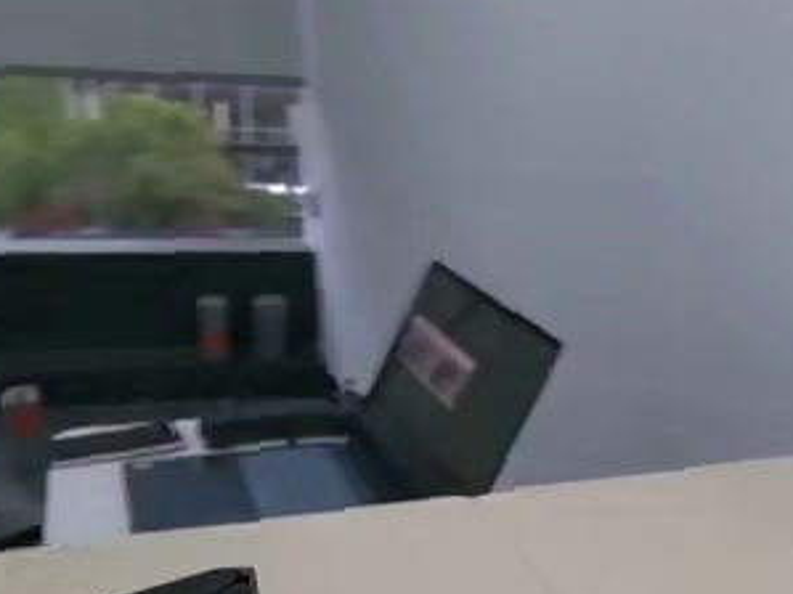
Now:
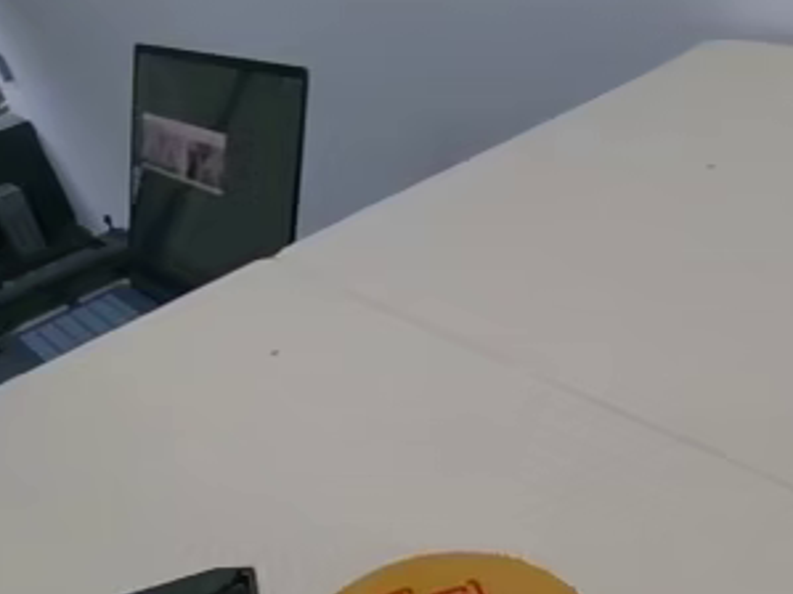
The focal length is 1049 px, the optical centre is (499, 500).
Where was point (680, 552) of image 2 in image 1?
out of view
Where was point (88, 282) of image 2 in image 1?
[313, 428]
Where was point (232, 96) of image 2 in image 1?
[493, 336]
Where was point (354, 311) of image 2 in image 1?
[525, 586]
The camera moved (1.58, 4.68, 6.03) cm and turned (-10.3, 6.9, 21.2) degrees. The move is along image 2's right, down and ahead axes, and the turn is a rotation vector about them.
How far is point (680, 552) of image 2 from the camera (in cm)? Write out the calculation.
In image 1: out of view, so can't triangulate
Estimated depth ≈ 33.7 cm
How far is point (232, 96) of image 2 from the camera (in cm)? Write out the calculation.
In image 1: (493, 336)
Lens distortion: small
Without the rotation = (493, 336) rotated by (10.3, -6.9, -21.2) degrees = (267, 174)
Shift in y = 174 - 96 = 78 px
Pixels from centre = 174 - 500 = -326 px
Depth = (focal length * move down - pixels from centre * move ahead) / shift = (1049 * 4.68 - (-326) * 6.03) / 78 = (4909.32 - (-1965.78)) / 78 = 6875.1 / 78 = 88.1 cm
